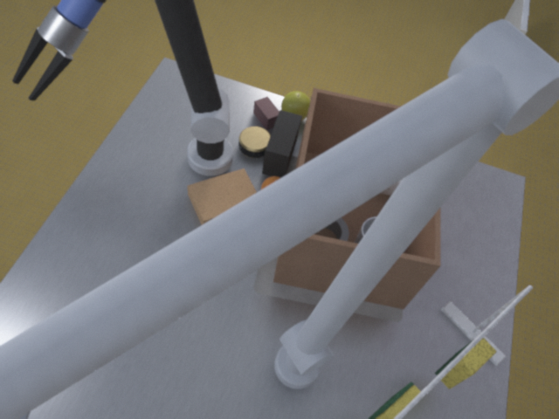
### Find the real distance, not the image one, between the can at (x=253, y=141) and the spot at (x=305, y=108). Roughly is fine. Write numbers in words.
seventeen centimetres

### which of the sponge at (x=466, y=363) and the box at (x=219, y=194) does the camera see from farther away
the box

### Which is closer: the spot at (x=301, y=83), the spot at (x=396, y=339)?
the spot at (x=396, y=339)

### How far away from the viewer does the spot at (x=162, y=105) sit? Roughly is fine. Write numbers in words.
one hundred thirty-nine centimetres

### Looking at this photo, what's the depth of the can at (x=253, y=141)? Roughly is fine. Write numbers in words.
one hundred thirty-one centimetres

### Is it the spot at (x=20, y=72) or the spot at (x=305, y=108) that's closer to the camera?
the spot at (x=20, y=72)

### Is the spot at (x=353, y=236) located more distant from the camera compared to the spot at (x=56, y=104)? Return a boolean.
false

